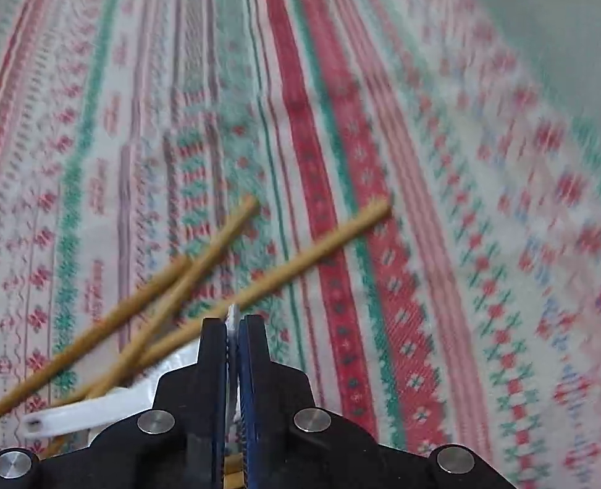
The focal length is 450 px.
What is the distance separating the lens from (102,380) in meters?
0.226

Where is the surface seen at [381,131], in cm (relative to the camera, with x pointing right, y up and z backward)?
(4.4, 5.9, -24.0)

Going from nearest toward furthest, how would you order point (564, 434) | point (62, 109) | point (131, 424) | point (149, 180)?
point (131, 424), point (564, 434), point (149, 180), point (62, 109)

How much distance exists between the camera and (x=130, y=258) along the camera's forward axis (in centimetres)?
25.4

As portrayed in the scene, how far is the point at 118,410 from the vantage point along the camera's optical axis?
0.205m

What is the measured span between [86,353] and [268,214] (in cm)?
13.0

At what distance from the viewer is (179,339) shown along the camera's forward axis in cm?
22.6

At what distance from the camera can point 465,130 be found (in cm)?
22.6

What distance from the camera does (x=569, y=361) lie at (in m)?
0.174

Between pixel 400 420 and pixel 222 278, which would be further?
pixel 222 278

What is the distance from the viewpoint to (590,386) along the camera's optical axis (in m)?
0.167

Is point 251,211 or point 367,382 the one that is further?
point 251,211

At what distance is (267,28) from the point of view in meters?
0.298

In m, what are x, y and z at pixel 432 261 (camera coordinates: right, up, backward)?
(0.061, -0.009, -0.208)

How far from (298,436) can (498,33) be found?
0.882 feet

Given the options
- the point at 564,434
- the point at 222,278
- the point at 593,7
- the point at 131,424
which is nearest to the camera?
the point at 131,424

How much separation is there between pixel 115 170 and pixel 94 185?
18mm

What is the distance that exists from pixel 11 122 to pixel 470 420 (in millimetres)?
427

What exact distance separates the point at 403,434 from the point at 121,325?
0.518 feet

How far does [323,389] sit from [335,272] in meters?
0.055

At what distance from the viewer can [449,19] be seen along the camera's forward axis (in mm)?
257

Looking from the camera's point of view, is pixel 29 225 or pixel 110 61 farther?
pixel 110 61

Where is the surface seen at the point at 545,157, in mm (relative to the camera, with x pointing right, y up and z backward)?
(126, 40, -208)
